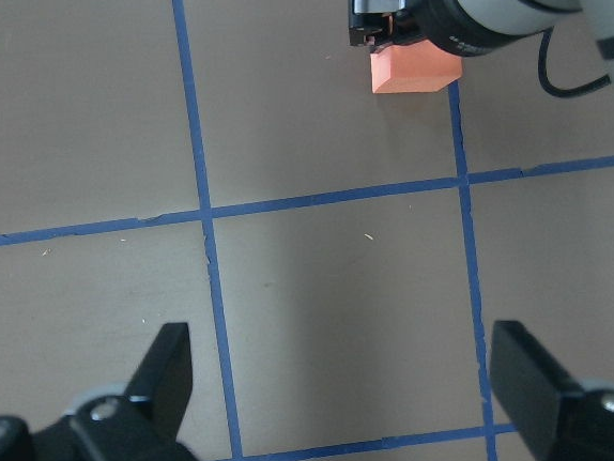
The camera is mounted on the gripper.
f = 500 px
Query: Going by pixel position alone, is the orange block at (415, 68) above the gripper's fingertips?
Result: yes
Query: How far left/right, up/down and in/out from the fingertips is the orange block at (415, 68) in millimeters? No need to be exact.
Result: right by 71 millimetres / up by 100 millimetres / forward by 267 millimetres
